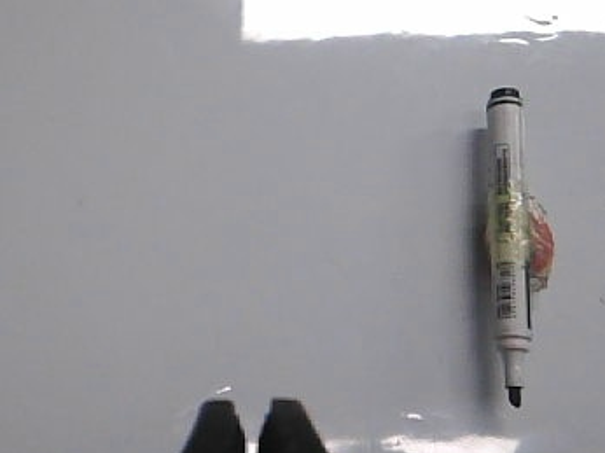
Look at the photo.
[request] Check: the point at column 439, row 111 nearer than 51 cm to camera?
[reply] Yes.
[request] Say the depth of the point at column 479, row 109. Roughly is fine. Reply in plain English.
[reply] From where the picture was taken, the point at column 479, row 109 is about 40 cm away.
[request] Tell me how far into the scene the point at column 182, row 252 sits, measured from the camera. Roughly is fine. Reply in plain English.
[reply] The estimated depth of the point at column 182, row 252 from the camera is 36 cm.
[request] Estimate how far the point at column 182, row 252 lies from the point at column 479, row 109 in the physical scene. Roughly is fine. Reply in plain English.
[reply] Straight-line distance, the point at column 479, row 109 to the point at column 182, row 252: 15 cm.
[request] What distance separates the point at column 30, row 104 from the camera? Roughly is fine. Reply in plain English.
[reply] The depth of the point at column 30, row 104 is 38 cm.
